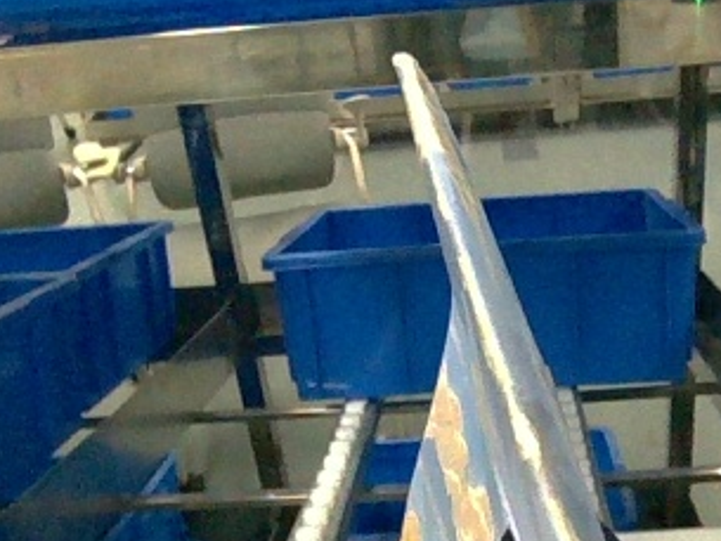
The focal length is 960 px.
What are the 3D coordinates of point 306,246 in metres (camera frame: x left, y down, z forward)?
(0.063, -0.027, 1.173)

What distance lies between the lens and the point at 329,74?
50.4cm

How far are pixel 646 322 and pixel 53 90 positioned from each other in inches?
27.11

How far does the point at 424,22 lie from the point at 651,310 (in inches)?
24.12

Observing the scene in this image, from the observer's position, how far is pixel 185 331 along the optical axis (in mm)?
1360

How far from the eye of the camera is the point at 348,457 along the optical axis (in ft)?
3.059

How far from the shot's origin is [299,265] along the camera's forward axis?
3.371 feet

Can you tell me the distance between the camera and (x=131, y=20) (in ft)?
1.758

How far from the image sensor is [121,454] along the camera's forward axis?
96.1 cm

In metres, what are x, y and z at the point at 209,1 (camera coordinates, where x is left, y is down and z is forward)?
(0.076, -0.139, 0.515)

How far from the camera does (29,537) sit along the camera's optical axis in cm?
76.3

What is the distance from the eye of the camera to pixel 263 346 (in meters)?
1.382

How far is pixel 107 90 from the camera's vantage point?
52.6 centimetres

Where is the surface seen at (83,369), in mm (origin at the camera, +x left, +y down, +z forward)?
(301, 111, 1080)

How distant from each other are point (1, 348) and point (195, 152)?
1.467ft

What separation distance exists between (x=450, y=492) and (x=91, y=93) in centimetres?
43.5
